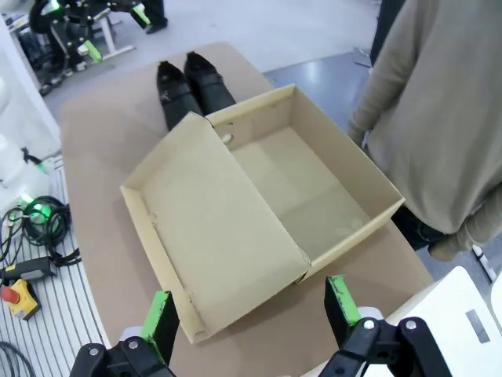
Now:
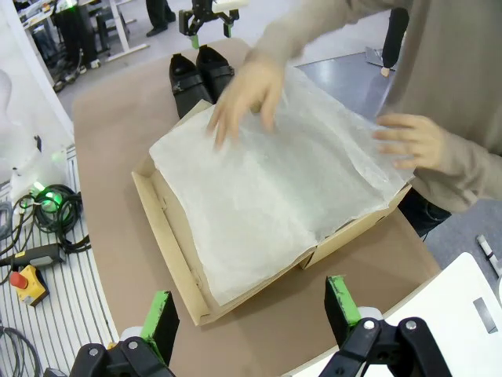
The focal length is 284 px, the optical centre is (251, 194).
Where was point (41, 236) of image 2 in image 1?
[31, 248]
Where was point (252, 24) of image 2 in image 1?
[240, 25]
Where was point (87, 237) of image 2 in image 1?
[77, 250]
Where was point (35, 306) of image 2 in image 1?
[28, 320]
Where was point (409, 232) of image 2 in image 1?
[402, 243]
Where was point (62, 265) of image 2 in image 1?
[53, 279]
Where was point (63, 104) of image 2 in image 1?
[50, 108]
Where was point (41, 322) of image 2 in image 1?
[34, 336]
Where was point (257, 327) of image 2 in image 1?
[253, 342]
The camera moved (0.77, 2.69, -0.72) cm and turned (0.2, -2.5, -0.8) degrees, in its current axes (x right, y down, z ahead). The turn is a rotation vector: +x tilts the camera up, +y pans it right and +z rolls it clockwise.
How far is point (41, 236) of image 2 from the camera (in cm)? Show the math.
Same point in image 1: (31, 248)
Lens distortion: too large to triangulate
Depth by eye ≈ 64.9 cm
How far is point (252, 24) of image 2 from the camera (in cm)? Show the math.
Same point in image 1: (240, 25)
Lens distortion: too large to triangulate
Depth by eye ≈ 279.1 cm
